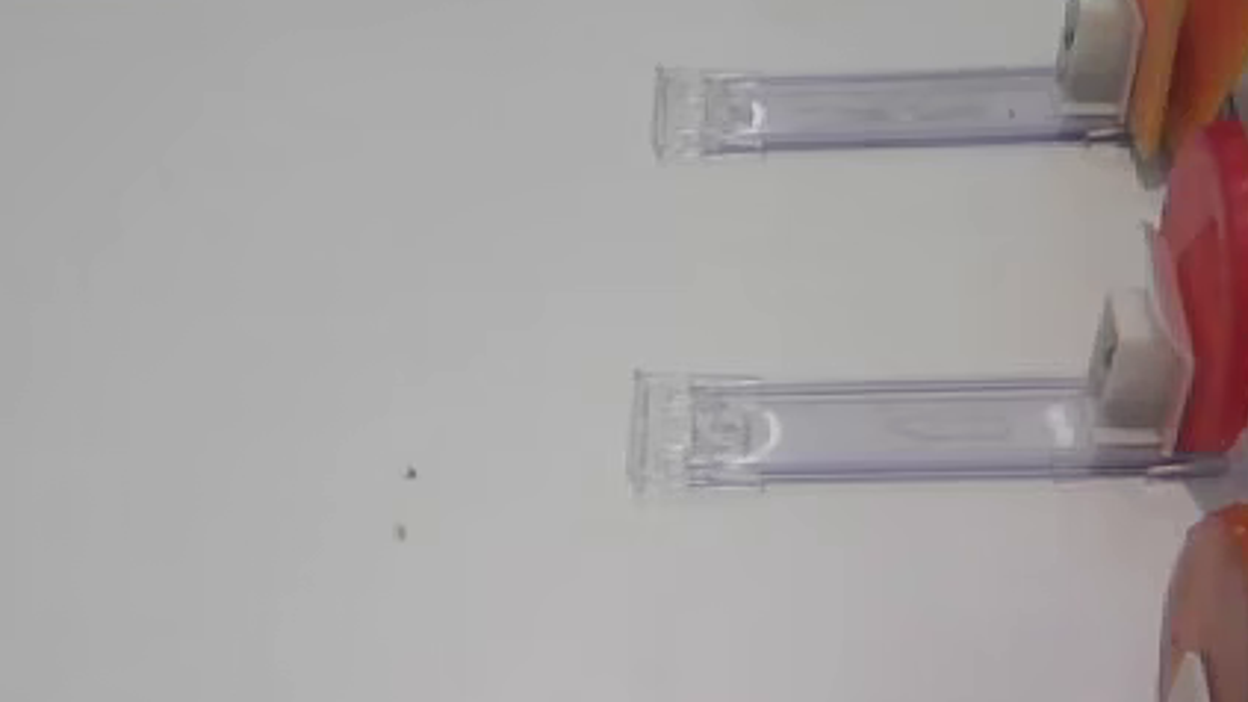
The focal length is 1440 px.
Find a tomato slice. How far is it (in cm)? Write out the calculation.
Location: (1219, 246)
Endpoints: (1206, 129), (1233, 443)
Apparent size = sqrt((1233 - 1206)^2 + (443 - 129)^2) = 315 px
Real size ≈ 7.5 cm
Distance from the camera = focal length * real size / apparent size = 1440 * 7.5 / 315 = 34.3 cm
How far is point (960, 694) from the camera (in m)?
0.351
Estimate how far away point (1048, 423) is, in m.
0.398
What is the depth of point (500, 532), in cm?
38.4
